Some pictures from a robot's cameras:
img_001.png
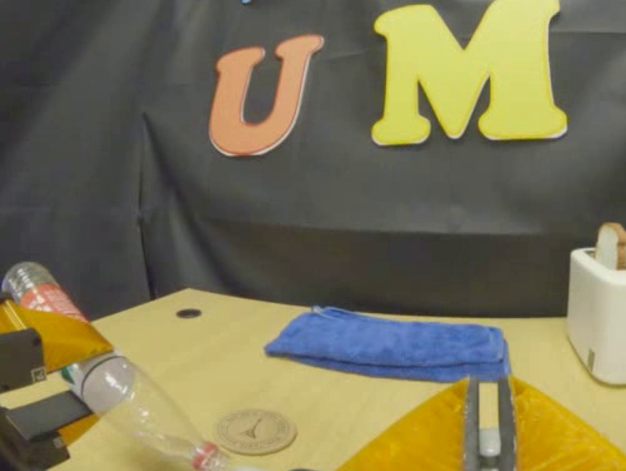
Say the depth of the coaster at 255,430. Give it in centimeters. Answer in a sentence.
The picture puts the coaster at 255,430 at a depth of 41 cm.
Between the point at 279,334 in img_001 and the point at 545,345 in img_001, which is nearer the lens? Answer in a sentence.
Between the point at 279,334 in img_001 and the point at 545,345 in img_001, the nearer to the camera turns out to be the point at 545,345 in img_001.
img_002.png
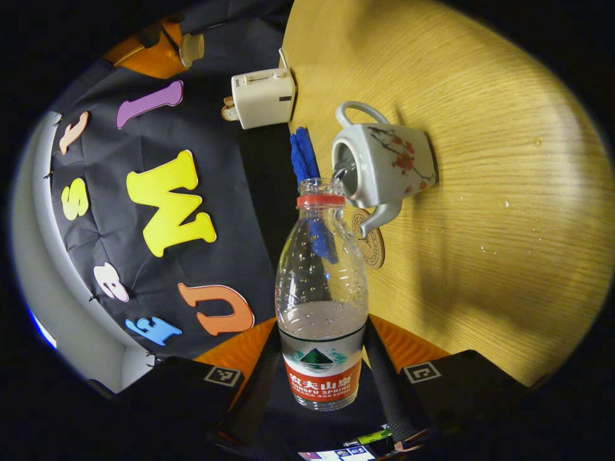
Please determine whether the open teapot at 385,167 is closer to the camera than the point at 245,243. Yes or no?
yes
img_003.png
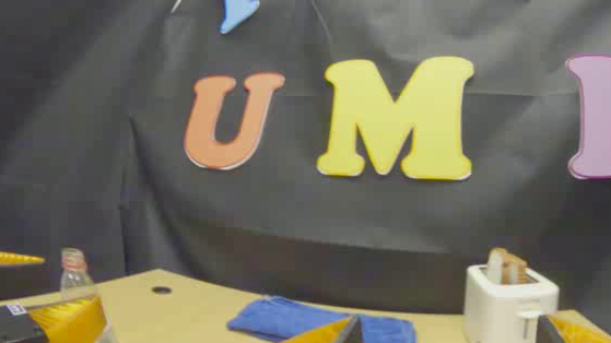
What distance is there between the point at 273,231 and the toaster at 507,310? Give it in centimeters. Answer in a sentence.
distance from the point at 273,231 to the toaster at 507,310 is roughly 58 cm
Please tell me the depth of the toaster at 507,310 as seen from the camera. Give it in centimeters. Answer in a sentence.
The estimated depth of the toaster at 507,310 from the camera is 42 cm.
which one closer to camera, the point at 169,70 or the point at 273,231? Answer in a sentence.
When the point at 169,70 and the point at 273,231 are compared by distance to the camera, the closer is the point at 273,231.
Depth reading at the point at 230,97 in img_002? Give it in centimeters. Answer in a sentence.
The range from the camera to the point at 230,97 in img_002 is 39 cm.
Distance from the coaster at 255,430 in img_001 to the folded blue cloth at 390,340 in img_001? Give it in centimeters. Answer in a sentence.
As the crow flies, the folded blue cloth at 390,340 in img_001 to the coaster at 255,430 in img_001 is 27 cm.
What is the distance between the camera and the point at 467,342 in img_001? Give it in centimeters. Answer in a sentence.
From where the picture was taken, the point at 467,342 in img_001 is about 54 cm away.
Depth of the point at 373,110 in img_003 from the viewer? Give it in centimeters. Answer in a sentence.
The scene depth at the point at 373,110 in img_003 is 79 cm.
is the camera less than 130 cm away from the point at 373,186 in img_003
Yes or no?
yes
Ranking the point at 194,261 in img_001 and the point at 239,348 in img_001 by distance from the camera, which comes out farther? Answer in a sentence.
Of the two, the point at 194,261 in img_001 and the point at 239,348 in img_001, the farther is the point at 194,261 in img_001.
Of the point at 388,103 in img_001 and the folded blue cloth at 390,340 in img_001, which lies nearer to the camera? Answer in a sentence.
Out of the point at 388,103 in img_001 and the folded blue cloth at 390,340 in img_001, closest to the camera is the folded blue cloth at 390,340 in img_001.
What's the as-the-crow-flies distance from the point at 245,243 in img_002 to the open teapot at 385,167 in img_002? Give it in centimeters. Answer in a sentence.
From the point at 245,243 in img_002 to the open teapot at 385,167 in img_002 it is 57 cm.
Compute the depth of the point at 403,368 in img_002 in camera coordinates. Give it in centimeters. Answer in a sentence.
Judging by eye, the point at 403,368 in img_002 is 6 cm from the camera.
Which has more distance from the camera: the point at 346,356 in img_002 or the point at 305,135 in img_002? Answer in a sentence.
Ranking the point at 305,135 in img_002 and the point at 346,356 in img_002 by depth, the farther comes out as the point at 305,135 in img_002.
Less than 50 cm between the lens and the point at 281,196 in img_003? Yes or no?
no
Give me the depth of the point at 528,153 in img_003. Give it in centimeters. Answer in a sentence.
Relative to the camera, the point at 528,153 in img_003 sits at a depth of 59 cm.
